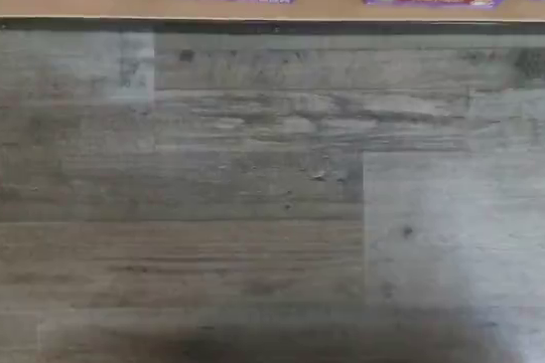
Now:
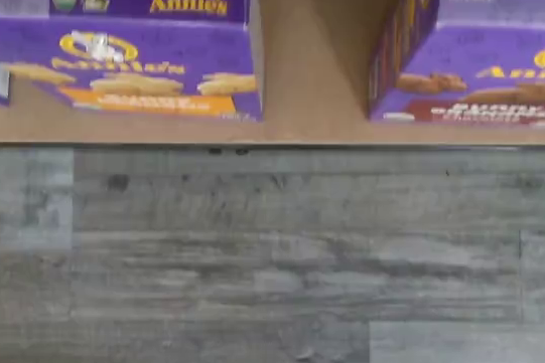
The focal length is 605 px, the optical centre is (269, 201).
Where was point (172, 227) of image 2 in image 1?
[225, 87]
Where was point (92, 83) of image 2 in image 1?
out of view
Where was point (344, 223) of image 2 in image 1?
[346, 84]
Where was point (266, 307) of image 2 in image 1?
[291, 143]
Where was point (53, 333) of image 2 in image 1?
[143, 161]
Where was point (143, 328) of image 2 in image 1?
[206, 157]
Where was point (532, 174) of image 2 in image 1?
[477, 49]
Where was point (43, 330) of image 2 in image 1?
[136, 158]
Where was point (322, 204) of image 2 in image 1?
[331, 71]
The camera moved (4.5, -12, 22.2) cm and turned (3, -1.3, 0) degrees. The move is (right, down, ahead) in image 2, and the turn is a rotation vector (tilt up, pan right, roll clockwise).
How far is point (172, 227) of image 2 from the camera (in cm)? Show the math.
Match in image 1: (225, 87)
Lens distortion: small
Corrected for the turn = (225, 87) rotated by (-3, 1.3, 0) degrees = (239, 120)
Parallax in y = 120 - 227 = -107 px
Pixels from centre = 120 - 201 = -81 px
Depth = (focal length × move down - pixels from centre × move ahead) / parallax = (605 × (-12) - (-81) × 22.2) / (-107) = (-7260 - (-1798.2)) / (-107) = -5461.8 / (-107) = 51.0 cm
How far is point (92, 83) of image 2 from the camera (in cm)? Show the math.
Match in image 1: out of view, so can't triangulate
Estimated depth ≈ 34.5 cm
